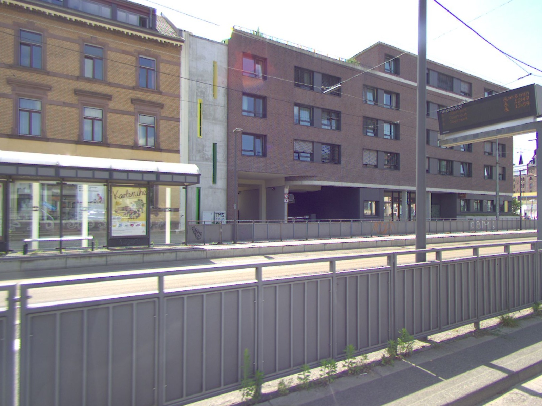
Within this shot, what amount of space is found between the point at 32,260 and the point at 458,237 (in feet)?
63.1

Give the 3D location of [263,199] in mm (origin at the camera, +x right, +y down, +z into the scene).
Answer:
(-730, -310, 32607)

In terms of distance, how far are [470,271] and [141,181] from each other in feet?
37.9

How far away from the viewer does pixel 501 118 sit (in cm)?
536

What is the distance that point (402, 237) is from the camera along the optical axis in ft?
53.1

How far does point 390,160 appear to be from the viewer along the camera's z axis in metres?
32.8

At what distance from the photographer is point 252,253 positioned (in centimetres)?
1231

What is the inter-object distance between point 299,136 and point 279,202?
19.6ft

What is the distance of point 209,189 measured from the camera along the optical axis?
2412cm

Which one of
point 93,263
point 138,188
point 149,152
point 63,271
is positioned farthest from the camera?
point 149,152

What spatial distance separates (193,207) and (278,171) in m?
7.43

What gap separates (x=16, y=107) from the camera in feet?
62.7

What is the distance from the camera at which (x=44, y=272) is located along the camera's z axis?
901 centimetres

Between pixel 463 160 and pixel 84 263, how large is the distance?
41.6m

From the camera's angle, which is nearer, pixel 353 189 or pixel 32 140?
pixel 32 140

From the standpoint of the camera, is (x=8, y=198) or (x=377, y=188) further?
(x=377, y=188)

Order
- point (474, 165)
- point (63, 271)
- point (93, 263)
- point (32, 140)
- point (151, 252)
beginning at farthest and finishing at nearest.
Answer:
point (474, 165), point (32, 140), point (151, 252), point (93, 263), point (63, 271)

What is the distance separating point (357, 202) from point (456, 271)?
91.0 ft

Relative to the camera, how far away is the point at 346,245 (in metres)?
14.5

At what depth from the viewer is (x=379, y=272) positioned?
8.70 meters

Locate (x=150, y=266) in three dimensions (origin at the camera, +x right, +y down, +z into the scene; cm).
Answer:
(-352, 178, 992)

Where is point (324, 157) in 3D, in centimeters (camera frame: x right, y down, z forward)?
(473, -387, 2917)

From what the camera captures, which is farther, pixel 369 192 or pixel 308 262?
pixel 369 192
